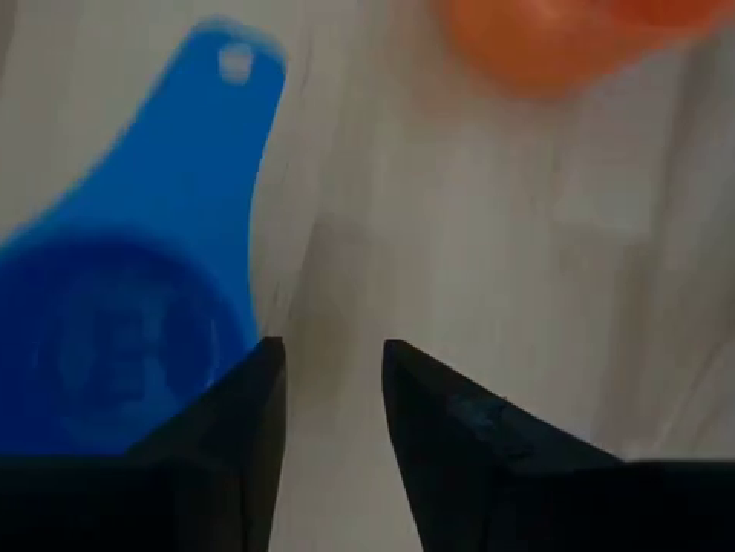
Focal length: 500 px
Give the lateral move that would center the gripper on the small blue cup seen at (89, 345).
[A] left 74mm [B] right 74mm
A
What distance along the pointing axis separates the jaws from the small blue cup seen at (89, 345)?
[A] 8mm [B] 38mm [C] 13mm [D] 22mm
B
